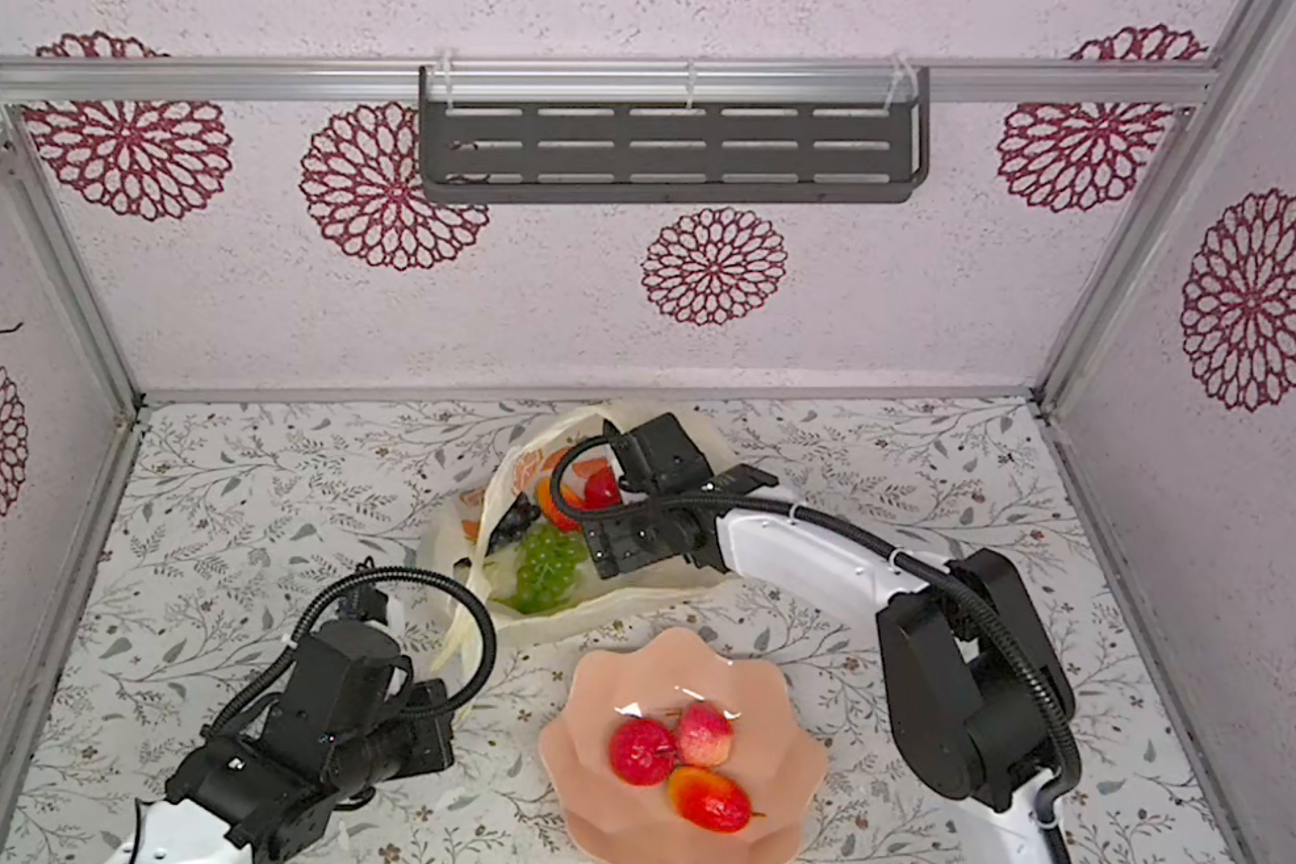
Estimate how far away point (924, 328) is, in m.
1.223
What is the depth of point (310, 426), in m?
1.207
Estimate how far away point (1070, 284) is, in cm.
115.8
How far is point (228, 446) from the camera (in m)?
1.185
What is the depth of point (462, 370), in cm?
125.2
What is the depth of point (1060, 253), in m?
1.128
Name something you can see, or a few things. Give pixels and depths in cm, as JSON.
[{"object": "red yellow peach", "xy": [707, 735], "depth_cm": 88.5}]
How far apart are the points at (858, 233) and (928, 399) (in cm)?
25.6
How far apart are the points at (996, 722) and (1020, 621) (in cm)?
6.3
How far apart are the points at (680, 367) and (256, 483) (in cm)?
54.9
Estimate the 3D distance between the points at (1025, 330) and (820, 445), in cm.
29.6
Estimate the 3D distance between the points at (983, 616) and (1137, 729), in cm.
48.3
